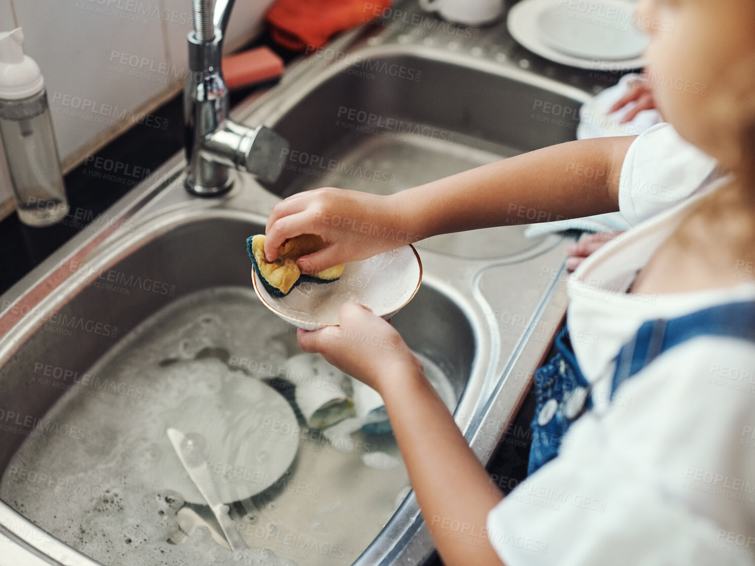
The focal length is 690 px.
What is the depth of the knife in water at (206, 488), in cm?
77.9
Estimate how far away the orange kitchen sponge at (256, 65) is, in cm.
110.5
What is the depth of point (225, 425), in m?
0.853
